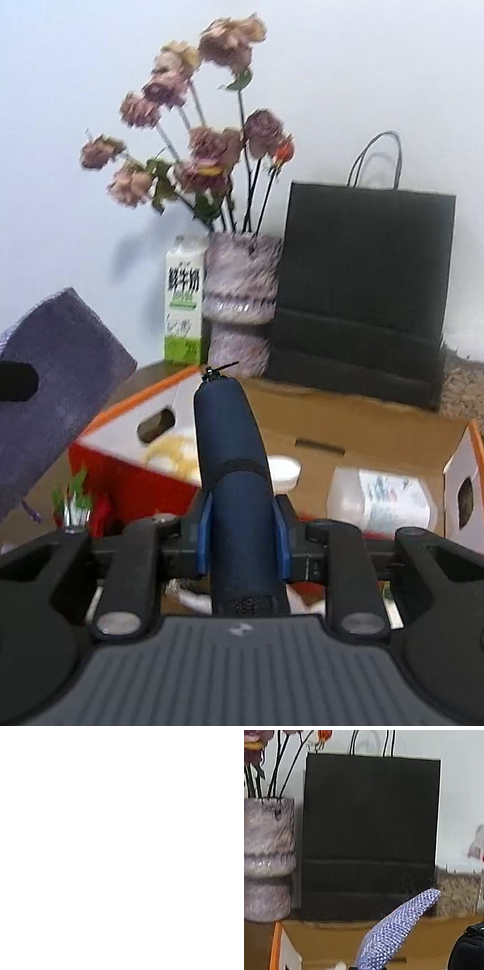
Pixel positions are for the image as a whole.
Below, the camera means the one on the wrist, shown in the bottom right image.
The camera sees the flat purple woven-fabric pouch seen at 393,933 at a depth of 5.6 in.
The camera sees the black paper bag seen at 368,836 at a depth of 24.9 in.
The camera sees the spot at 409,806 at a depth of 24.7 in.
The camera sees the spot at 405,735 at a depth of 28.2 in.
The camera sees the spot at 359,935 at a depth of 19.0 in.
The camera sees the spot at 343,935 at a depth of 18.9 in.
